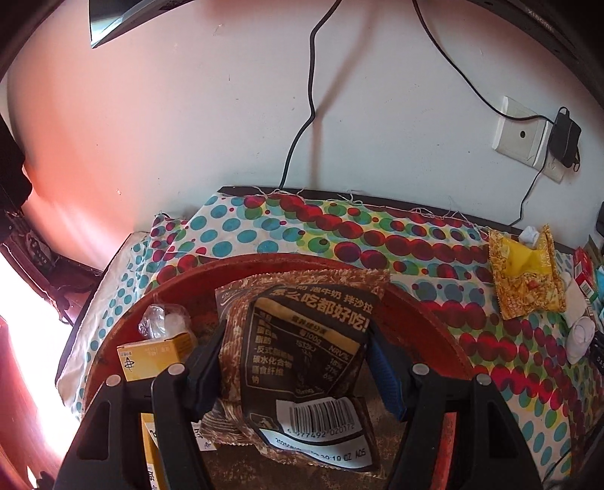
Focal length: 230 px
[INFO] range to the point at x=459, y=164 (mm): 246
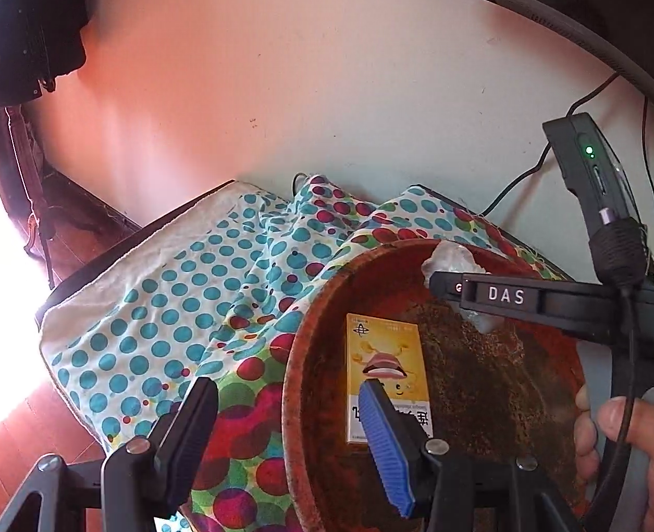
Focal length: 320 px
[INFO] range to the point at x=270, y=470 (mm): 147
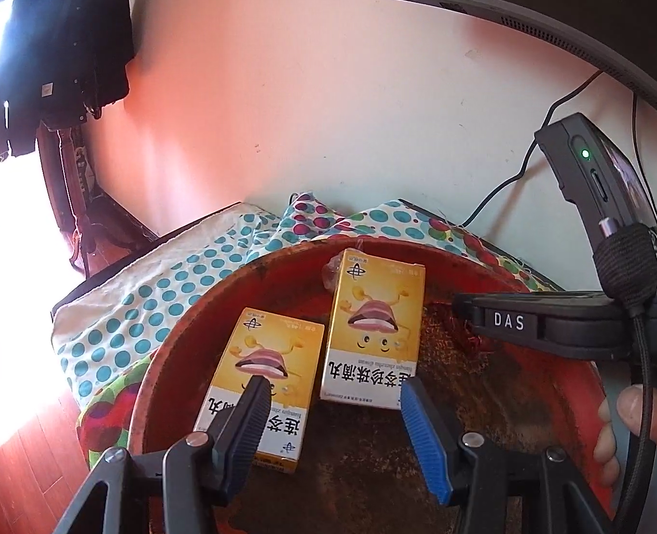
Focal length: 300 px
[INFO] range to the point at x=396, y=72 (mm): 368
